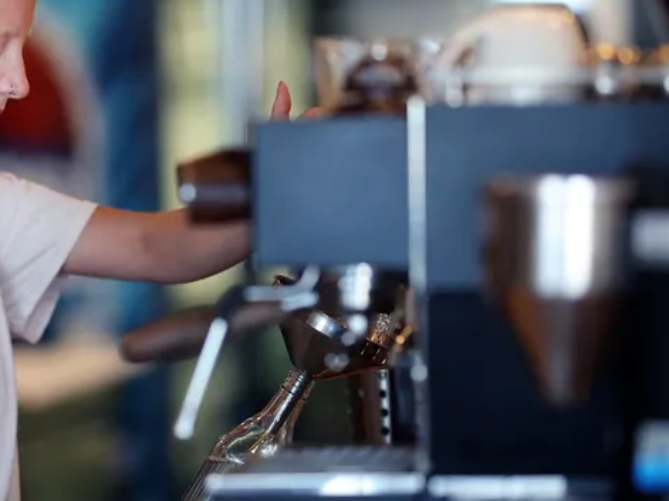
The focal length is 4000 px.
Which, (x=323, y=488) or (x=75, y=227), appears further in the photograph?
(x=75, y=227)

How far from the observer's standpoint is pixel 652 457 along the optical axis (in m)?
2.99

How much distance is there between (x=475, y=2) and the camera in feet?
55.4

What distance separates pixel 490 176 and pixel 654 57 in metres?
0.31

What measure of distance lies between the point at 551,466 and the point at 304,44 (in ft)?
45.3

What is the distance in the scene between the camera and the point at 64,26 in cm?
1079

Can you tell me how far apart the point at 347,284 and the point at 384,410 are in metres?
0.69

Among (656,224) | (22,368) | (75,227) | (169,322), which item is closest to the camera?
(656,224)

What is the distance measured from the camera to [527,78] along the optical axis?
3.28 metres

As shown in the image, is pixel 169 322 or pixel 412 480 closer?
pixel 412 480

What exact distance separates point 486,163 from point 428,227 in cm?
7

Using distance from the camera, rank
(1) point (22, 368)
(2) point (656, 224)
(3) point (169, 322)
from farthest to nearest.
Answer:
(1) point (22, 368) → (3) point (169, 322) → (2) point (656, 224)

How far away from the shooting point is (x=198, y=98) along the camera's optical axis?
44.7 feet

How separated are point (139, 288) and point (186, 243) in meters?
6.12

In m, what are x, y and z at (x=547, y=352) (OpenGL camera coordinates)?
(0.16, -0.08, -2.98)

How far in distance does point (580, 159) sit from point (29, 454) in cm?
611

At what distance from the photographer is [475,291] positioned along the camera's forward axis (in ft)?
10.8

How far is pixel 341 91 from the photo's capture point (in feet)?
11.6

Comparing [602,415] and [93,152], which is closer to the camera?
[602,415]

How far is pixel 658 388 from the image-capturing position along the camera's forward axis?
2980 millimetres

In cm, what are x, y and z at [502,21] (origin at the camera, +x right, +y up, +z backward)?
(14, 19, -334)

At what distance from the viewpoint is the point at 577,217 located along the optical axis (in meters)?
2.90

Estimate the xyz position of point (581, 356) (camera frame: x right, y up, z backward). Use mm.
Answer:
(184, -79, -2984)
